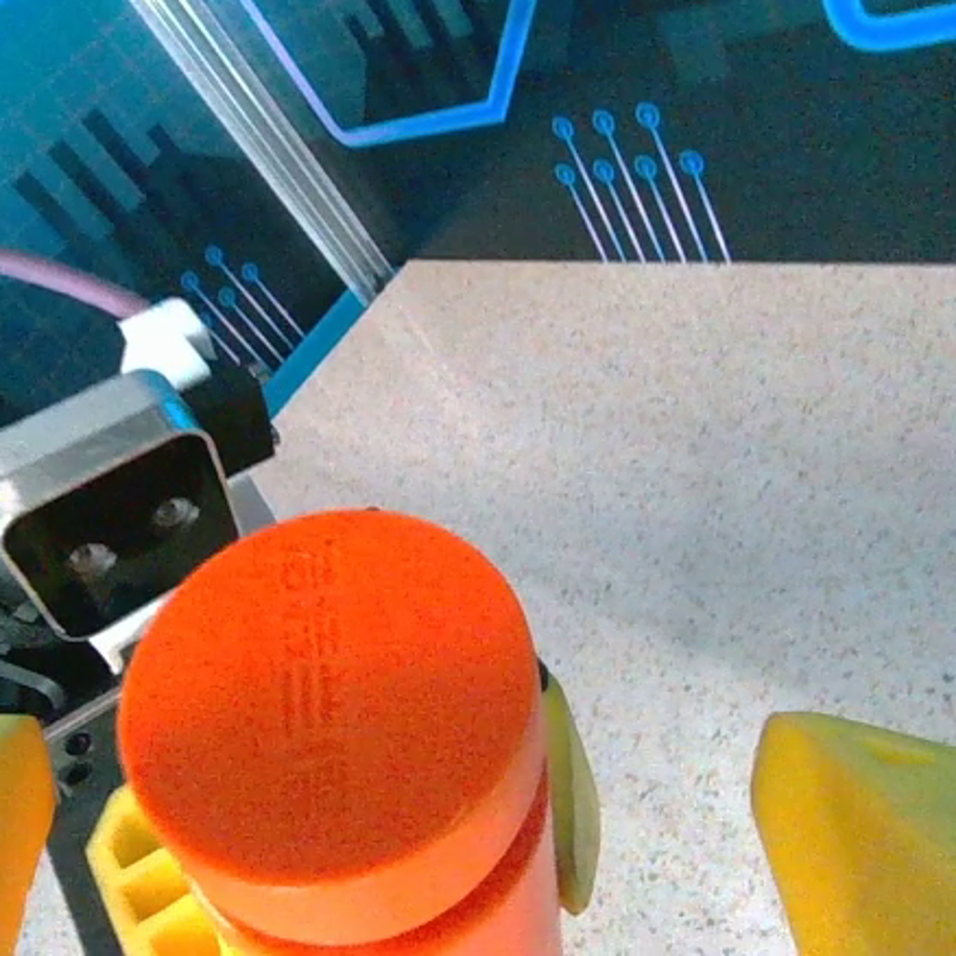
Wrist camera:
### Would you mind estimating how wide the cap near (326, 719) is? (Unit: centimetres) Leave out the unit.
4.5

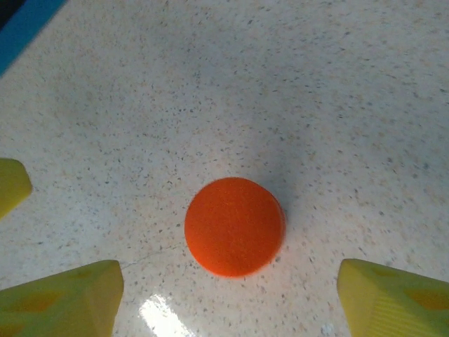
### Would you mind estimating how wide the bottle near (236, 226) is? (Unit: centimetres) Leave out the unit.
5.0

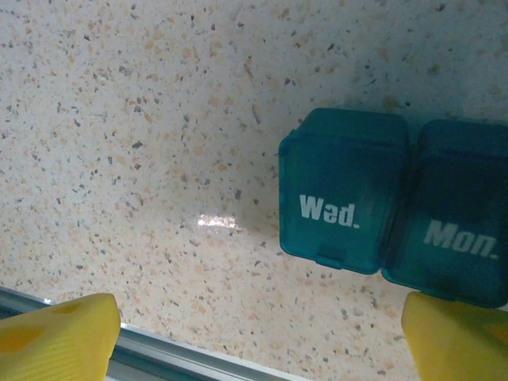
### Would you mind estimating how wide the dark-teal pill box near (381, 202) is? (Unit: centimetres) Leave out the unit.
2.9

